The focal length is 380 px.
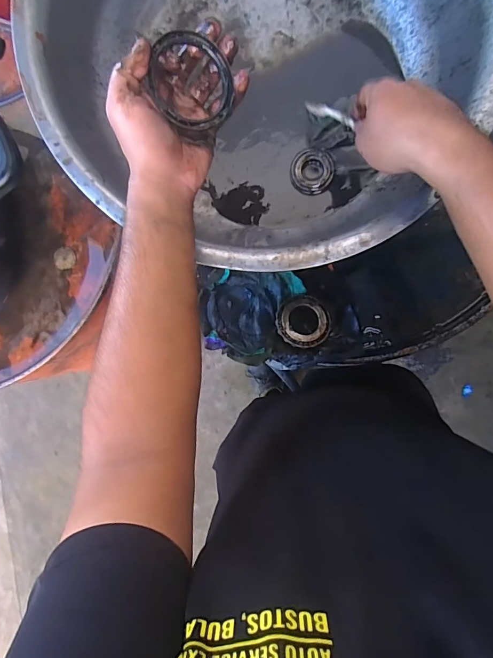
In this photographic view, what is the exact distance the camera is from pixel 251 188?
0.529 metres

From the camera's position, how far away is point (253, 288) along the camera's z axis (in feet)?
1.731

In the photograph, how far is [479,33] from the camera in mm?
405

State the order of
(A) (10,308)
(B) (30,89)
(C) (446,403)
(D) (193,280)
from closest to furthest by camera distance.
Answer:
(D) (193,280)
(B) (30,89)
(A) (10,308)
(C) (446,403)

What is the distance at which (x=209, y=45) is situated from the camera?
336 millimetres

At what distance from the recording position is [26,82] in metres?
0.399

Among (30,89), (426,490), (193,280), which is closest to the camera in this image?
(426,490)

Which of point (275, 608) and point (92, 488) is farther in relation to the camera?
point (92, 488)

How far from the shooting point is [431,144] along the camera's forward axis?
0.972 ft

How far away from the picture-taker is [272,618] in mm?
185

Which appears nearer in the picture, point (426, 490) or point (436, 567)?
point (436, 567)

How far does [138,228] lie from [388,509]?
28.0cm

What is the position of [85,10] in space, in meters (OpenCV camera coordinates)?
(-0.202, -0.397, 0.466)

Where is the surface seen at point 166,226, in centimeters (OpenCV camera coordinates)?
(-7.0, -8.9, 32.9)

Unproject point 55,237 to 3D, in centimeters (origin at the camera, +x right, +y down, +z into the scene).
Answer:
(-28.7, -13.7, 56.9)

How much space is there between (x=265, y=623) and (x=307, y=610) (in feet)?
0.069

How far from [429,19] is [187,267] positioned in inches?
17.88

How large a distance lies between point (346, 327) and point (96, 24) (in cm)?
51.0

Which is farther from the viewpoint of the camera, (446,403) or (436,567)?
(446,403)

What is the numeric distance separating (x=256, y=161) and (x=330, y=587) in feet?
1.620

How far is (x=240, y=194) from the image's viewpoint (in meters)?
0.530

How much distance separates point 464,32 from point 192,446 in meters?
0.534

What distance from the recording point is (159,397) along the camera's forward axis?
0.305 meters
